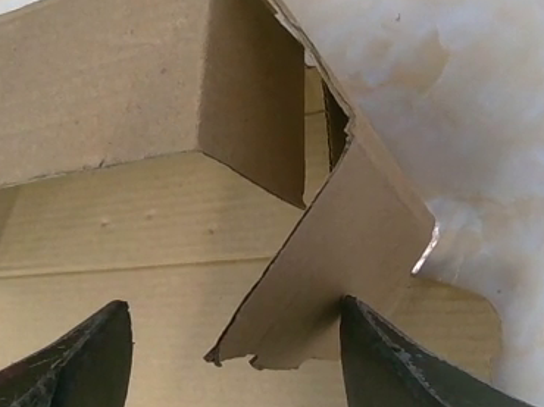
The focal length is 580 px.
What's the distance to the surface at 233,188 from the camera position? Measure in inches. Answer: I'd estimate 8.4 inches.
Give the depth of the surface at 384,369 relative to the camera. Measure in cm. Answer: Roughly 10.5 centimetres.
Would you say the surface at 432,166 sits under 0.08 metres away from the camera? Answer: no
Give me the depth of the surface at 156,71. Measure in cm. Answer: Maybe 11.6 centimetres.
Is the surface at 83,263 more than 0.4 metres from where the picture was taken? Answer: no
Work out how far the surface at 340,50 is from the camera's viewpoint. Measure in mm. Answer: The depth is 204 millimetres.
